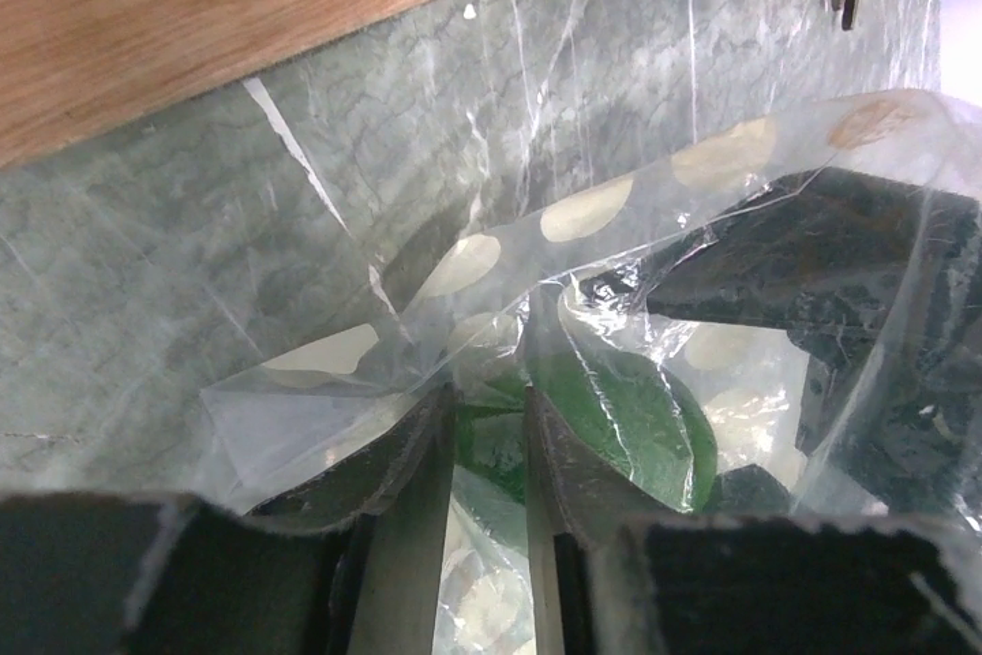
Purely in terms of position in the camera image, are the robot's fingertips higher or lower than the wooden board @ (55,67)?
In the camera image, the robot's fingertips appear lower than the wooden board @ (55,67).
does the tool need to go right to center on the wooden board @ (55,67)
No
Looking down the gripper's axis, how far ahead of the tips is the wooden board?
Ignoring sideways offset, the wooden board is ahead of the fingertips along the gripper's pointing direction by 1.5 centimeters.
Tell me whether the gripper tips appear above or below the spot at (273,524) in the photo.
In the photo, the gripper tips are above the spot at (273,524).
